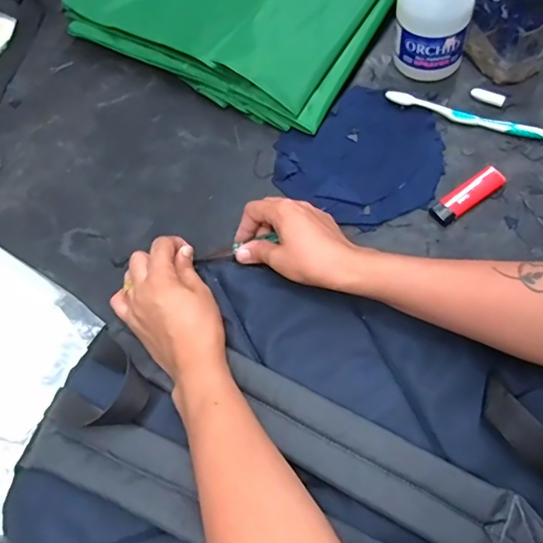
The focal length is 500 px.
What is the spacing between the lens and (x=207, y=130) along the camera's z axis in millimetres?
570

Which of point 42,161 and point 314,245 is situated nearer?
point 314,245

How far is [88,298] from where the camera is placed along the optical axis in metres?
0.499

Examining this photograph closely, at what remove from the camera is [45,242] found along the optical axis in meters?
0.539

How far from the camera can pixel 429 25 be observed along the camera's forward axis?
19.00 inches

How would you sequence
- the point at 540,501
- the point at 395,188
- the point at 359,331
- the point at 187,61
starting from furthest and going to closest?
1. the point at 187,61
2. the point at 395,188
3. the point at 359,331
4. the point at 540,501

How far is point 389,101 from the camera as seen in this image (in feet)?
1.756

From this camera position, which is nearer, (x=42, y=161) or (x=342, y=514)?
(x=342, y=514)

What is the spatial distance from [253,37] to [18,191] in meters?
0.308

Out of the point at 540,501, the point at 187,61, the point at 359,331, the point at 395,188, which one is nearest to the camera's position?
the point at 540,501

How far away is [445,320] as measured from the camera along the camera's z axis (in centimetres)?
38.6

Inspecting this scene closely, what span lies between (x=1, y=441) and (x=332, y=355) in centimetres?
27.7

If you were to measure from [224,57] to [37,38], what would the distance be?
0.313 metres

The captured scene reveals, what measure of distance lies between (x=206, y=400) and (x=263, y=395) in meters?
0.072

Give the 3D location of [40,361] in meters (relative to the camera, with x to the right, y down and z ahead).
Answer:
(-0.205, 0.077, 0.474)

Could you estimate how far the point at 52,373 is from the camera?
47.0 cm

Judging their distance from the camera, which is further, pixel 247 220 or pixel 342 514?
pixel 247 220

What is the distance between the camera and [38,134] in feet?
1.979

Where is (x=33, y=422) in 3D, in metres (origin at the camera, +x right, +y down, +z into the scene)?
(-0.196, 0.123, 0.447)

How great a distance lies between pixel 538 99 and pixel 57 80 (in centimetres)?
58.2

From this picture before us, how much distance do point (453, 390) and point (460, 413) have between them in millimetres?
18

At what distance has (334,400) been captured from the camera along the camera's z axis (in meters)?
0.415

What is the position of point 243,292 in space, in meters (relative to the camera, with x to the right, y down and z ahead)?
(-0.024, 0.017, 0.466)
